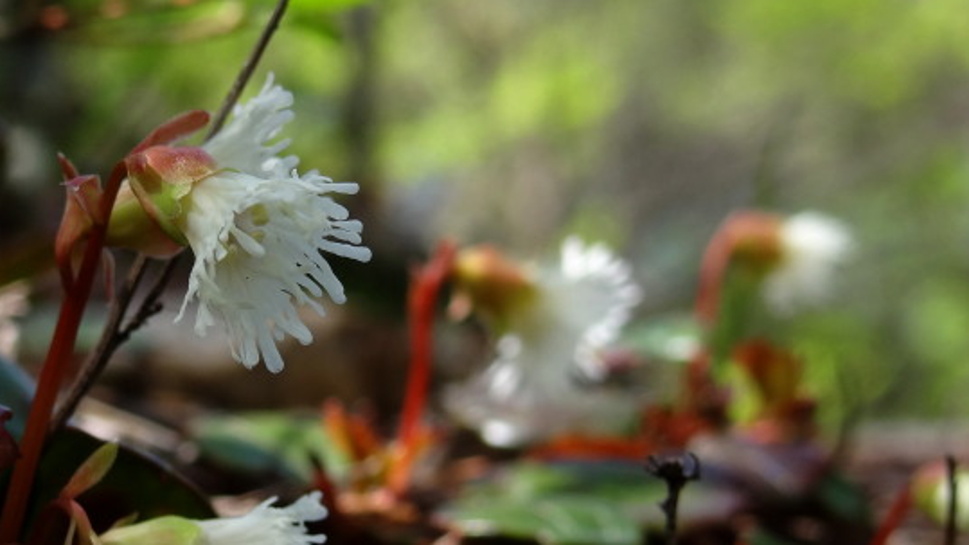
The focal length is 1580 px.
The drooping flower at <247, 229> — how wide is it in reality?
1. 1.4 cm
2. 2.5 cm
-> 2
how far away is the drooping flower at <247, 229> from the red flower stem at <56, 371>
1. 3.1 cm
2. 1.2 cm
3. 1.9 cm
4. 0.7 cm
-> 1
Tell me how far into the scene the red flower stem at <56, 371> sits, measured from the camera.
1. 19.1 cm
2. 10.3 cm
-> 1
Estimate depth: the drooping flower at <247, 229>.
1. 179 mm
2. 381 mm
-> 1
